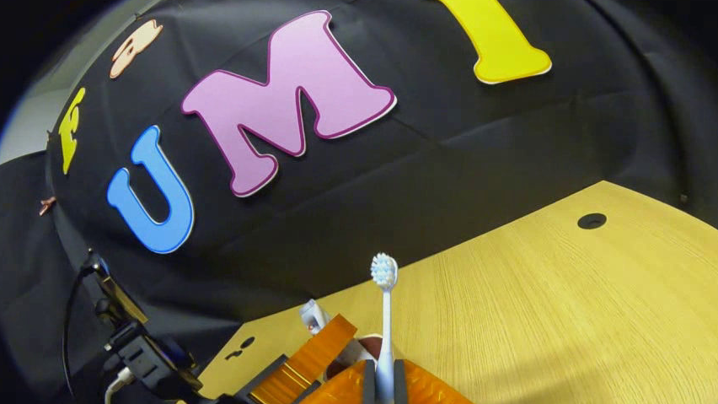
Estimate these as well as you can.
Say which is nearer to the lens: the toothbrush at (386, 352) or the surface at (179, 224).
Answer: toothbrush at (386, 352)
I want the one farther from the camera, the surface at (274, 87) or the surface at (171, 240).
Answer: surface at (171, 240)
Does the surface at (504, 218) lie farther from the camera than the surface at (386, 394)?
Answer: Yes
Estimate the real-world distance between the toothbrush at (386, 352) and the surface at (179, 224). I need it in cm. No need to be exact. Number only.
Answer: 63
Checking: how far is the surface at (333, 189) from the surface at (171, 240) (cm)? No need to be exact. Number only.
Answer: 46
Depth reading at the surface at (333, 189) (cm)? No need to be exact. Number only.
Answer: 50
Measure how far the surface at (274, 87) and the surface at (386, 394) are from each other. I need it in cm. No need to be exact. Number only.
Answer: 52
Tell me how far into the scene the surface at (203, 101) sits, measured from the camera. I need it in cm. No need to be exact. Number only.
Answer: 46
